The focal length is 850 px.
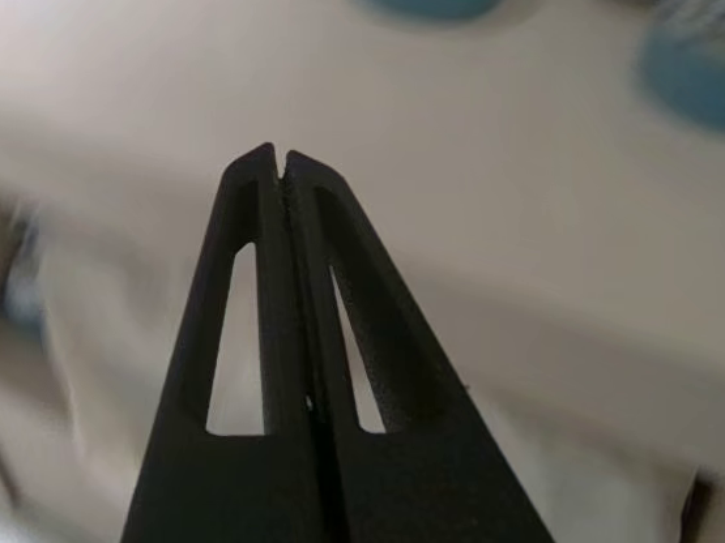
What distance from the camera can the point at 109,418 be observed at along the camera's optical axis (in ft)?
3.053

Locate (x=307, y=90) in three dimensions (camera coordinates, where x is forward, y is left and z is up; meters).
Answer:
(0.584, 0.039, 0.126)

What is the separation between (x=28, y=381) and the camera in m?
0.987

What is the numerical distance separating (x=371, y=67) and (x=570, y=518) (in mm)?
431

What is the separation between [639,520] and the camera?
2.535 ft

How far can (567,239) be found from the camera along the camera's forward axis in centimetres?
50.0

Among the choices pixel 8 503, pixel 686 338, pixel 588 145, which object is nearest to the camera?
pixel 686 338

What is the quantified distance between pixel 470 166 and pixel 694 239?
0.128 m

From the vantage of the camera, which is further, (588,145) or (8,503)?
(8,503)

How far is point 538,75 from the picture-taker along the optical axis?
599 mm

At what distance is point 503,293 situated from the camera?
476 mm

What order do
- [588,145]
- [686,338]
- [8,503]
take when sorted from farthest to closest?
[8,503], [588,145], [686,338]

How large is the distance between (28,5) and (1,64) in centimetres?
8.2

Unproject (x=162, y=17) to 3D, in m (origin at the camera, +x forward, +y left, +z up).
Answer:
(0.643, 0.157, 0.202)

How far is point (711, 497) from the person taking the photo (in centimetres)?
75.0

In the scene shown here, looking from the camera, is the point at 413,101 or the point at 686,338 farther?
the point at 413,101

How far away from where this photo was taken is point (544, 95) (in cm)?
58.4

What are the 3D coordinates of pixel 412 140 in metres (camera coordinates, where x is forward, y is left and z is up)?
(0.553, -0.030, 0.085)

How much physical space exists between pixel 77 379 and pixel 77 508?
29.6 cm

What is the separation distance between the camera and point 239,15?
646 millimetres

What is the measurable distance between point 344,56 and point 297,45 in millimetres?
38

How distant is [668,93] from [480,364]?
0.212m
